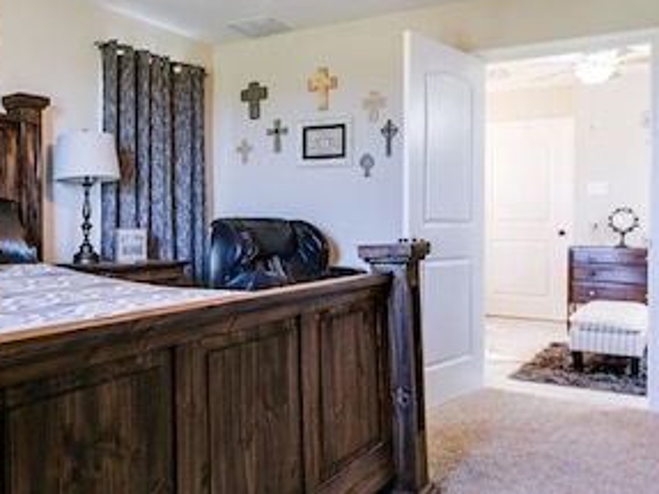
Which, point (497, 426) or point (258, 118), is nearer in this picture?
point (497, 426)

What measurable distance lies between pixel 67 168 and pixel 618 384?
350cm

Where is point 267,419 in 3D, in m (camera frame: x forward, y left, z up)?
(1.81, 0.17, -0.44)

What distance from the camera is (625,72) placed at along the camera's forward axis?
6807 mm

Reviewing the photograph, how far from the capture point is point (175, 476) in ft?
4.81

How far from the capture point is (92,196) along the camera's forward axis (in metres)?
3.94

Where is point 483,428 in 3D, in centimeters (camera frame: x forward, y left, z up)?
(352, -71, -86)

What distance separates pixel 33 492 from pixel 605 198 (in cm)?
659

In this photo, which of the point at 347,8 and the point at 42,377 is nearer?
the point at 42,377

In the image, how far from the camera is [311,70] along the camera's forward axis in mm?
4777

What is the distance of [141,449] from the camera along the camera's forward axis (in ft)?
4.49

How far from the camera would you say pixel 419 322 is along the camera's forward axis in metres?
2.57

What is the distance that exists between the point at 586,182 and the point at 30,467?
6.63 m

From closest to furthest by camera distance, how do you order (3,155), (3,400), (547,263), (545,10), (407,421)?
(3,400)
(407,421)
(3,155)
(545,10)
(547,263)

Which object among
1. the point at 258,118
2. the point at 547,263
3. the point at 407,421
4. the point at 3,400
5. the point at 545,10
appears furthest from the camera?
the point at 547,263

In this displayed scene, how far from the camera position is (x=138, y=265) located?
11.8 feet

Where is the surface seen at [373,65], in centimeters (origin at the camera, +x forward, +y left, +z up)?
(457, -26, 119)

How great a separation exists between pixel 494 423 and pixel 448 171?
1356mm

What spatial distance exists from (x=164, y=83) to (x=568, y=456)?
122 inches

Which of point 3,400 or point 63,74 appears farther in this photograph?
point 63,74

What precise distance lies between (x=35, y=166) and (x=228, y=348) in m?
2.31

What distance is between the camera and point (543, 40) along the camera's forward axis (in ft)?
13.5

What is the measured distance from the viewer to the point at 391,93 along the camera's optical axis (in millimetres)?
4522
